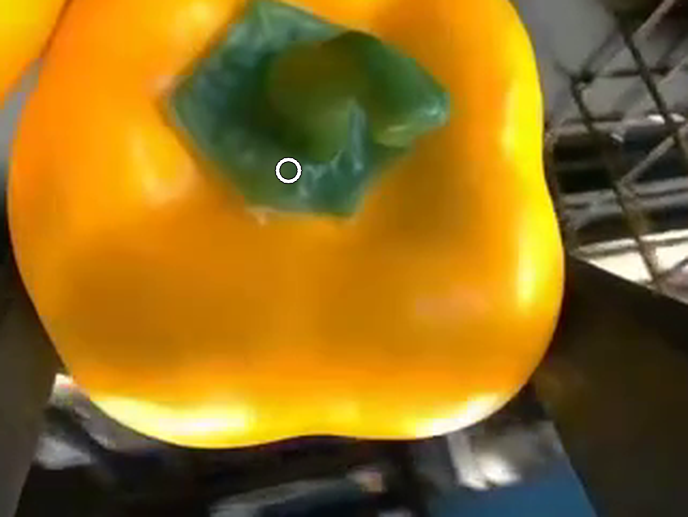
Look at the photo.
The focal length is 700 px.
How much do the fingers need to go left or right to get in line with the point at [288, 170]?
left 0.005 meters
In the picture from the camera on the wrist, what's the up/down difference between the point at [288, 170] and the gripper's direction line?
up 0.028 meters
